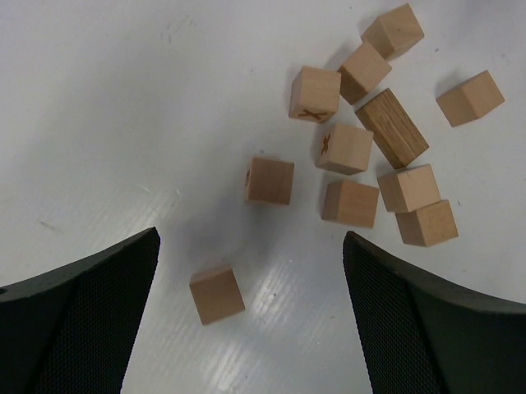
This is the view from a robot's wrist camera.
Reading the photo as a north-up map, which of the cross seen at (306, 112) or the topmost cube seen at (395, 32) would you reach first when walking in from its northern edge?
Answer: the topmost cube
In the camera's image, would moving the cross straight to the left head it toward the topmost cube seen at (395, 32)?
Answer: no
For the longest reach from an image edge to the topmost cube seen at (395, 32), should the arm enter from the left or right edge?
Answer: left
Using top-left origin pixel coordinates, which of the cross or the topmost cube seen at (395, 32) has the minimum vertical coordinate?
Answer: the topmost cube
